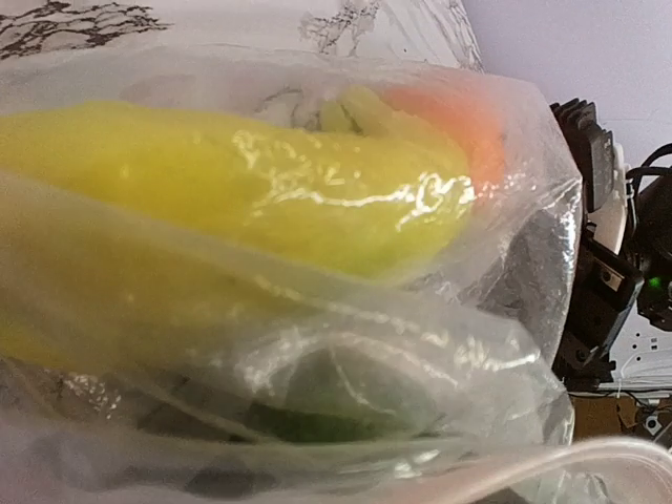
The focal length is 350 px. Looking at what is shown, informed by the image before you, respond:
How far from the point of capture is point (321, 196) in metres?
0.08

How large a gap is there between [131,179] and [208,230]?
0.02 m

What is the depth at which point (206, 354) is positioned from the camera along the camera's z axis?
7.9 cm

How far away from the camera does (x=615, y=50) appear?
0.39m

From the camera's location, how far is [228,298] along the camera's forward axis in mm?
75

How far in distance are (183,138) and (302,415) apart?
0.07 m

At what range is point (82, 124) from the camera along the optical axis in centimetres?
5.9

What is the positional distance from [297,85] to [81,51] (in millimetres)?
85

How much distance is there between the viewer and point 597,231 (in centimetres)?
16.7

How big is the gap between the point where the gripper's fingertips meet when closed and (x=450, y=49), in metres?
0.40

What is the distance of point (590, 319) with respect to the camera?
0.17 meters

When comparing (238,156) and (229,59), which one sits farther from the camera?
(229,59)

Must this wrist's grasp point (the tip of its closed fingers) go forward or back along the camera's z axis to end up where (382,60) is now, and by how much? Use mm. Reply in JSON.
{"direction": "forward", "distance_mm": 104}

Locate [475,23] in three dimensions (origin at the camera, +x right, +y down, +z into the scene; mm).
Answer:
(231, -410, 495)

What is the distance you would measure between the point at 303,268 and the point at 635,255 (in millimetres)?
241

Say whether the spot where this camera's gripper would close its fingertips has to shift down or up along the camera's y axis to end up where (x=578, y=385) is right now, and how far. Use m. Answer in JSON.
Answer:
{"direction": "down", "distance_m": 0.127}

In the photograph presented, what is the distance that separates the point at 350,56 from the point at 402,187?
0.427 ft

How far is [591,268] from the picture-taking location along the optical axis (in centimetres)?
16.6

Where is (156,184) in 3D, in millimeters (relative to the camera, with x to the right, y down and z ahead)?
(-38, -15, 64)

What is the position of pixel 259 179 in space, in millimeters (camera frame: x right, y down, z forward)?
(-17, -17, 71)

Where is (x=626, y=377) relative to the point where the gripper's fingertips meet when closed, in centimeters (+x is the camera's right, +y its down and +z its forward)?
(38.2, 10.6, 26.1)

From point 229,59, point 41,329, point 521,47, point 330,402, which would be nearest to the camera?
point 41,329

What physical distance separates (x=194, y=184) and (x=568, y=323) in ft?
0.68

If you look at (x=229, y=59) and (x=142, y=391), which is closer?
(x=142, y=391)

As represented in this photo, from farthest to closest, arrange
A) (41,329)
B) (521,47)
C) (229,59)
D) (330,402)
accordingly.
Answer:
(521,47)
(229,59)
(330,402)
(41,329)

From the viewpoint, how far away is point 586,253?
16.6 cm

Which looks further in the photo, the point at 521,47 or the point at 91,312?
the point at 521,47
